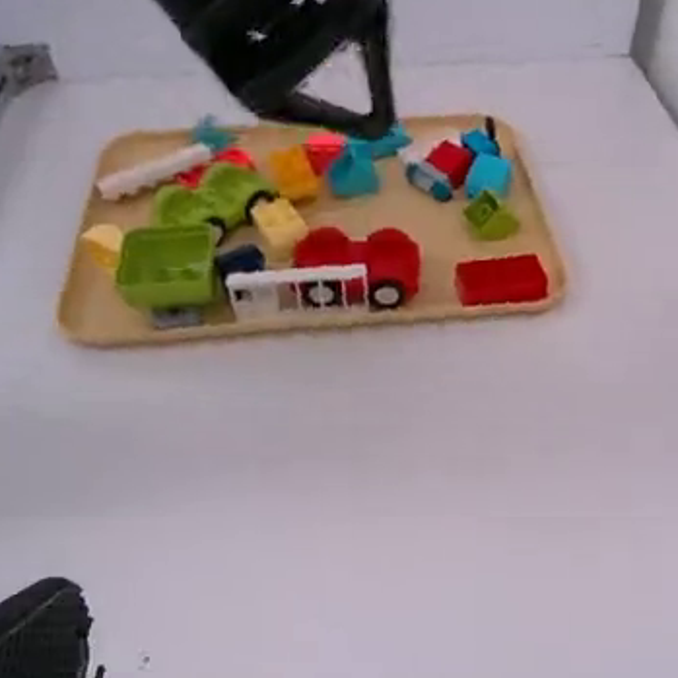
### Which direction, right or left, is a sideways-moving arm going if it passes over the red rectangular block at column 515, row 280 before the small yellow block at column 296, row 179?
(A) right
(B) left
B

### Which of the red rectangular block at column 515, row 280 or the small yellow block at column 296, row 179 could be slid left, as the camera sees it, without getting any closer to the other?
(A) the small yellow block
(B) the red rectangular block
A

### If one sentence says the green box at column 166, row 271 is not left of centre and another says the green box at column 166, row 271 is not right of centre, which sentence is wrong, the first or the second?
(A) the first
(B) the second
A

